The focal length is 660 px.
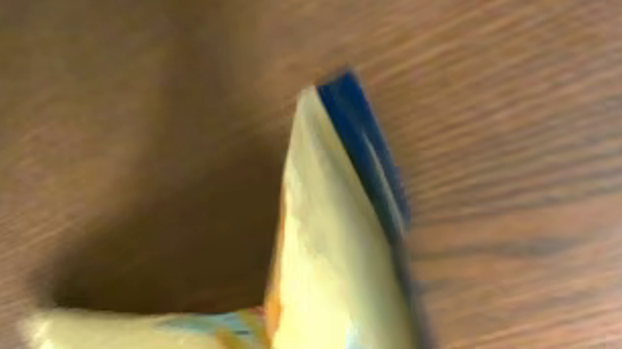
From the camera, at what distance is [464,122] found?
201mm

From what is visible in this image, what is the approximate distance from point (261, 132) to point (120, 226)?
6.6cm

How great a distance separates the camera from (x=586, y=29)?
19.0 cm

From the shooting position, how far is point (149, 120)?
226 mm

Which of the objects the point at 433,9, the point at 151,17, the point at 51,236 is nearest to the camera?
the point at 433,9

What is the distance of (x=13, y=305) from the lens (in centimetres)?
25.6

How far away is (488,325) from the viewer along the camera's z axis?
21.1 cm

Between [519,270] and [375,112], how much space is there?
0.06 meters

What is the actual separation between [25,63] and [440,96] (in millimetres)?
148

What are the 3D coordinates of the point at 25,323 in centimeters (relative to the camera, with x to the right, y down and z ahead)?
(-11.8, 6.2, 25.7)

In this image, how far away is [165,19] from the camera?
8.56 inches

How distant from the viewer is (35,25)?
9.04 inches

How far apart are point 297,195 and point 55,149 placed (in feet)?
0.32

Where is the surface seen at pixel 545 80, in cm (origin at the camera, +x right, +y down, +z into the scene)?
(6.4, -2.6, 19.4)

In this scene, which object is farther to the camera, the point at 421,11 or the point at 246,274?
the point at 246,274

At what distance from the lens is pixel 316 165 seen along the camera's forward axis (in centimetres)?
20.6

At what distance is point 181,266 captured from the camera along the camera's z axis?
233mm

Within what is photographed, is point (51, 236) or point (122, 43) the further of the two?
point (51, 236)

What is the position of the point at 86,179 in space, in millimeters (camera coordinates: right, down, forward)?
(-84, 2, 236)

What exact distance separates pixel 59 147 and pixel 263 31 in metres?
0.09

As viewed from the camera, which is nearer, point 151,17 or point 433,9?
point 433,9

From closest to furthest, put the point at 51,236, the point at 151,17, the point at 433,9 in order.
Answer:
the point at 433,9 → the point at 151,17 → the point at 51,236
